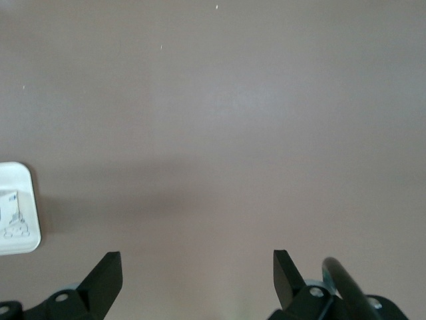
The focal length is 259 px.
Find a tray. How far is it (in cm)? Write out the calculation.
Position in the image: (17, 233)
Edges: (20, 164), (20, 253)
Span in pixels = 253 - 164 = 89 px
Physical span: about 22.4 cm
Depth = focal length * physical span / span in pixels = 259 * 22.4 / 89 = 65.2 cm
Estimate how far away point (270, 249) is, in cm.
67.4
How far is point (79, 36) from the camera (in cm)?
57.8
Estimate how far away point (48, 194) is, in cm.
61.8
